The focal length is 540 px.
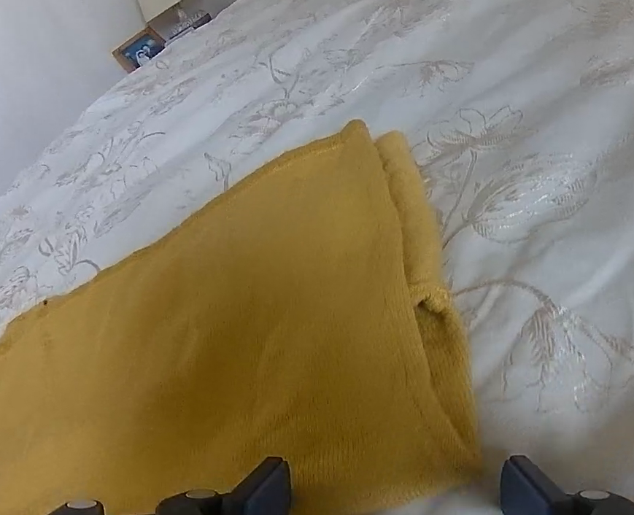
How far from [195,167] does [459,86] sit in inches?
8.45

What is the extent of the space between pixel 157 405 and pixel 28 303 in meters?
0.274

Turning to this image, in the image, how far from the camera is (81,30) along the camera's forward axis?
5.164ft

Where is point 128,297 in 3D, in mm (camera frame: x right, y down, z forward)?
(-119, 22, 326)

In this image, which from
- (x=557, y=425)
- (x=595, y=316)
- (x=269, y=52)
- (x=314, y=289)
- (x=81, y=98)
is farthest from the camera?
(x=81, y=98)

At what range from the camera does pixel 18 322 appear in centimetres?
41.3

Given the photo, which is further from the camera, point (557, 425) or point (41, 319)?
point (41, 319)

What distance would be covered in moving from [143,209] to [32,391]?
167 millimetres

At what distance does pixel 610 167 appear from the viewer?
0.212 m

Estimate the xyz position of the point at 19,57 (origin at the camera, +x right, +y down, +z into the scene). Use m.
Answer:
(-0.938, -0.650, 1.439)

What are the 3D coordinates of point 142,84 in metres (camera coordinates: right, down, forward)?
(-0.294, -0.292, 0.847)

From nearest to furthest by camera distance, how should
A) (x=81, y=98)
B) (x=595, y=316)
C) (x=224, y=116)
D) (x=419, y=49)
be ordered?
(x=595, y=316) → (x=419, y=49) → (x=224, y=116) → (x=81, y=98)

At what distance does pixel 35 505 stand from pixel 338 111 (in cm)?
30.9

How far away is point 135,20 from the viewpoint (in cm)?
169.2

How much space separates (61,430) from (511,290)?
23.7 cm

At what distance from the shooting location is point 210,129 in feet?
1.562

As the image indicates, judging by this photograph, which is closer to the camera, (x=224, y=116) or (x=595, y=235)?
(x=595, y=235)

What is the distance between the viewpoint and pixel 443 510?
14.0 cm

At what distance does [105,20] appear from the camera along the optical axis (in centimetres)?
162.5

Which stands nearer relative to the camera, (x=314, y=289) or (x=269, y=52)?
(x=314, y=289)

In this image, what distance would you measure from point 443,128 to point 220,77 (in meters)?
0.362

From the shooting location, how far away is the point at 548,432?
144 mm

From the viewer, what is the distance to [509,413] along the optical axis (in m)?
0.155
